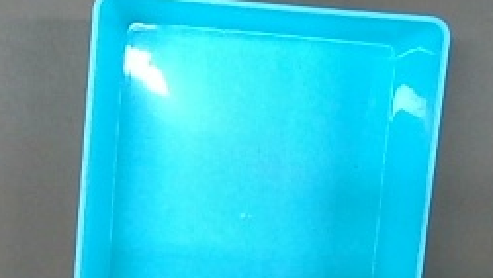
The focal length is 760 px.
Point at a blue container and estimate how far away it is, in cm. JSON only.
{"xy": [259, 138], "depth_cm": 62.0}
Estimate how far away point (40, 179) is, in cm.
62.3
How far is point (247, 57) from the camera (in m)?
0.612
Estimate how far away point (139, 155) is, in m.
0.620
